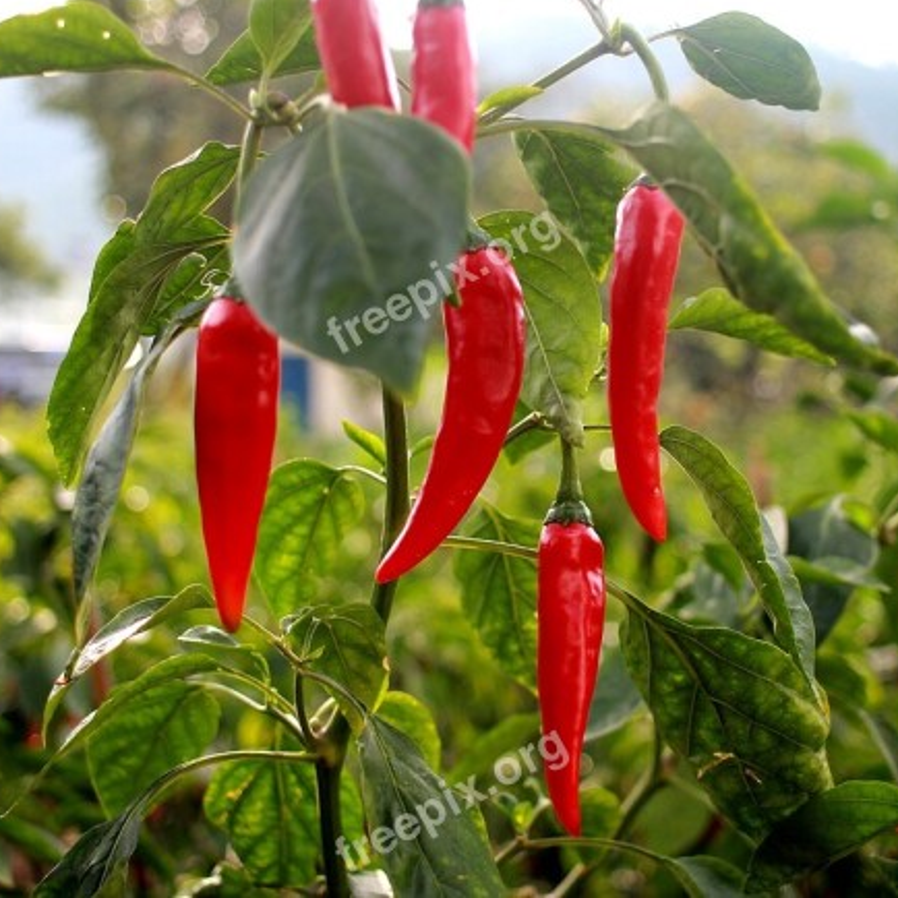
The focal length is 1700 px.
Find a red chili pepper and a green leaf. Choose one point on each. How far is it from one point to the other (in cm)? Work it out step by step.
Red chili pepper: at (642, 344), depth: about 40.8 cm
Green leaf: at (133, 292), depth: about 42.1 cm
Offset in the image plane: about 12.5 cm
Depth offset = 42.1 - 40.8 = 1.3 cm
Straight-line distance = sqrt(offset in the image plane^2 + depth offset^2) = sqrt(12.5^2 + 1.3^2) = 12.6 cm
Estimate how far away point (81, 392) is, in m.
0.424
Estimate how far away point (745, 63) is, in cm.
43.5
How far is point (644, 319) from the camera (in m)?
0.405
